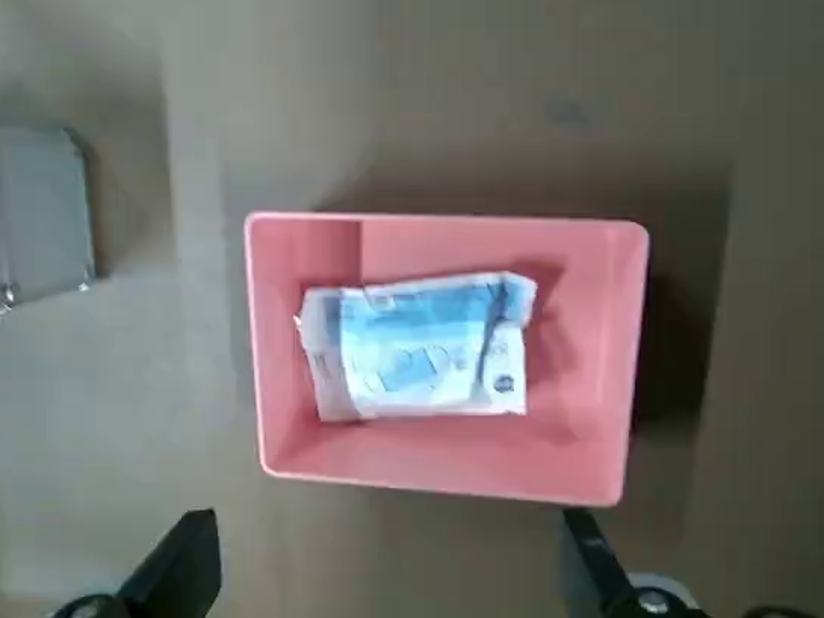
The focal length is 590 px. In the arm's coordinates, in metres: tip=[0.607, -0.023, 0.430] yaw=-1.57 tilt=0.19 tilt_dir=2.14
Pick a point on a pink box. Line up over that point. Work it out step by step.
Pink box: at (437, 467)
Where the gripper would land: (488, 274)
Gap right in the image ≈ -0.042 m
Gap up in the image ≈ -0.176 m
Image right, in the arm's axes = (cos(yaw), sin(yaw)) = (cos(-1.57), sin(-1.57)) = (0.001, -1.000)
Image up, in the arm's axes = (-sin(yaw), cos(yaw)) = (1.000, 0.001)
Move = gap right * image right + gap up * image up = -0.042 * (0.001, -1.000) + (-0.176) * (1.000, 0.001) = (-0.176, 0.042) m
Target = tip + move = (0.607, -0.023) + (-0.176, 0.042) = (0.431, 0.019) m
Distance to move = sqrt((-0.176)^2 + 0.042^2) = 0.181 m
Lined up to begin with (within 0.02 m)? 0.181 >= 0.02, so no
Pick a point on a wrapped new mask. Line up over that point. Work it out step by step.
Wrapped new mask: at (422, 349)
Where the gripper would land: (488, 274)
Gap right in the image ≈ -0.062 m
Gap up in the image ≈ -0.074 m
Image right, in the arm's axes = (cos(yaw), sin(yaw)) = (cos(-1.57), sin(-1.57)) = (0.001, -1.000)
Image up, in the arm's axes = (-sin(yaw), cos(yaw)) = (1.000, 0.001)
Move = gap right * image right + gap up * image up = -0.062 * (0.001, -1.000) + (-0.074) * (1.000, 0.001) = (-0.074, 0.062) m
Target = tip + move = (0.607, -0.023) + (-0.074, 0.062) = (0.533, 0.039) m
Distance to move = sqrt((-0.074)^2 + 0.062^2) = 0.097 m
Lined up to begin with (within 0.02 m)? 0.097 >= 0.02, so no
